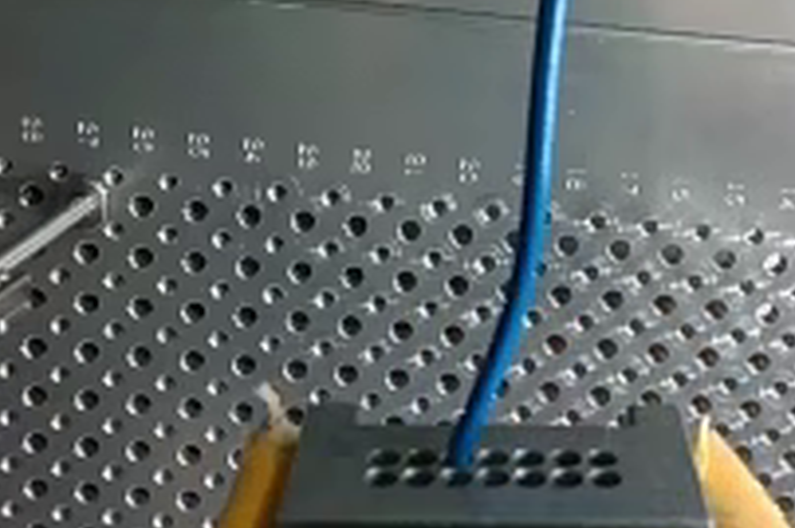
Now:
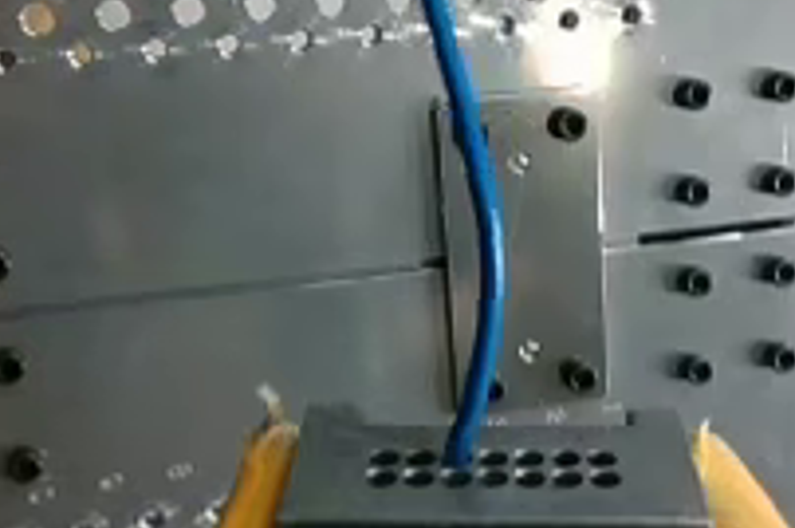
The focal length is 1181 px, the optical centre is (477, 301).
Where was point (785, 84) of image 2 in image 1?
out of view
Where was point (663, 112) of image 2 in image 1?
out of view
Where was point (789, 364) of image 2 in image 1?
out of view
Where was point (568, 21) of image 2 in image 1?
out of view
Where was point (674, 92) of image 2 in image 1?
out of view
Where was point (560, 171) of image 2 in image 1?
out of view
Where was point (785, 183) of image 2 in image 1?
out of view
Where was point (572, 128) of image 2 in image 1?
out of view
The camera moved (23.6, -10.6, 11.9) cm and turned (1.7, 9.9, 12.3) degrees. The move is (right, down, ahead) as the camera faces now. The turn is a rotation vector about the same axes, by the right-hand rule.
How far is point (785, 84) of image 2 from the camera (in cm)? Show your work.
In image 1: out of view, so can't triangulate
Estimated depth ≈ 37.5 cm
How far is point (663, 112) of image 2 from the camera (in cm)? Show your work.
In image 1: out of view, so can't triangulate
Estimated depth ≈ 36.9 cm
